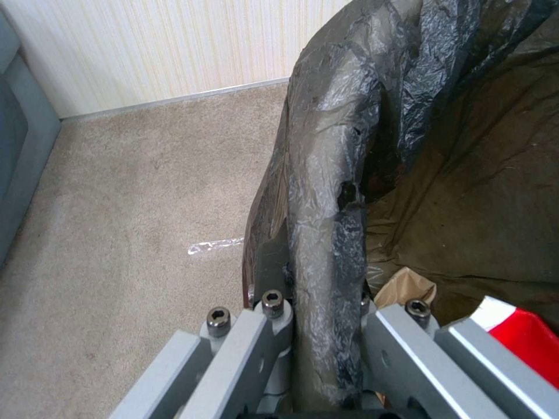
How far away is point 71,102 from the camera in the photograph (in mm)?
842

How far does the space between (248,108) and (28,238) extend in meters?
0.604

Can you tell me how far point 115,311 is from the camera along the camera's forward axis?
57.6cm

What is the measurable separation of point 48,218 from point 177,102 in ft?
1.365

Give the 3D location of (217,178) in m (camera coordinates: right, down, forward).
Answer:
(-0.155, -0.065, 0.737)

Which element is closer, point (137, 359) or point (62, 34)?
point (137, 359)

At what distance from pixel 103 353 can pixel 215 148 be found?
448 mm

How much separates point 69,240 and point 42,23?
40.7cm

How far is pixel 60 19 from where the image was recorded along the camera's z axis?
0.699 metres

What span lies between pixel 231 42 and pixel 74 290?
59.8 centimetres

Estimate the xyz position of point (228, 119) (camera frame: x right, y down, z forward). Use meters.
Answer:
(-0.145, -0.208, 0.845)

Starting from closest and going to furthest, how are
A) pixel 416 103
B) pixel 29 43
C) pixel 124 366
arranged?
pixel 416 103, pixel 124 366, pixel 29 43

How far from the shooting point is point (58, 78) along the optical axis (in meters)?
0.786

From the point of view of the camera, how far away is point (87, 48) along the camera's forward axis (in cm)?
75.1

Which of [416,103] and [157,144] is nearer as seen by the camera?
[416,103]

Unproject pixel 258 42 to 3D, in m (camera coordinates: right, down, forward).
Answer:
(-0.054, -0.360, 0.804)

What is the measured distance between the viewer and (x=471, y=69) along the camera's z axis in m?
0.127

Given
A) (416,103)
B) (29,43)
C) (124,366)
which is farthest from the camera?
(29,43)

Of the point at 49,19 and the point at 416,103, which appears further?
the point at 49,19

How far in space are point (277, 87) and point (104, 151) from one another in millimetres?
528

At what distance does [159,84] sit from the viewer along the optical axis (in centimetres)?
84.6

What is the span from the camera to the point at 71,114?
0.869m

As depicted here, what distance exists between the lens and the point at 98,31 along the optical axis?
2.389 ft
